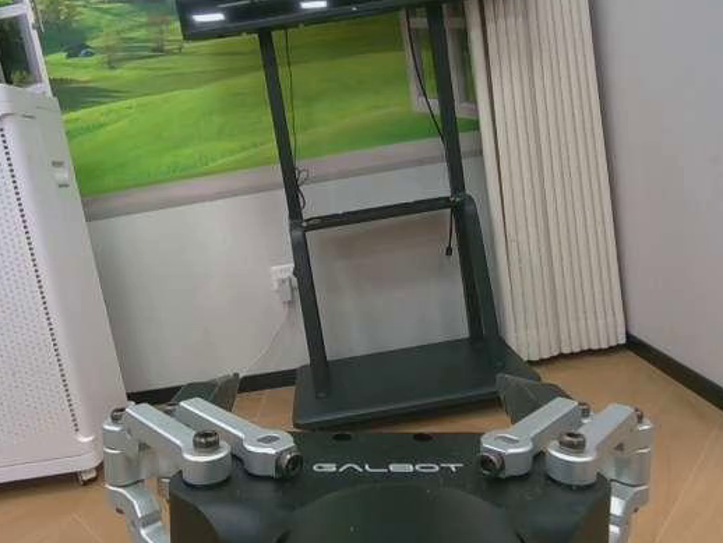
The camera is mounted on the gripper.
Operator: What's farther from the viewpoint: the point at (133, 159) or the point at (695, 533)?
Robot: the point at (133, 159)
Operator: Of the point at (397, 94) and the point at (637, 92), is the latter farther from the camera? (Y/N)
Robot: N
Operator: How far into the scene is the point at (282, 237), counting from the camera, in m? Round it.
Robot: 1.9 metres
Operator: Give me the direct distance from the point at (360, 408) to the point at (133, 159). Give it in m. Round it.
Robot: 1.1 metres
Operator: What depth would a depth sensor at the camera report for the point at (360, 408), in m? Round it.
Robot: 1.5 metres
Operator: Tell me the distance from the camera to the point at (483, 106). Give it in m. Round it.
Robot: 1.7 metres
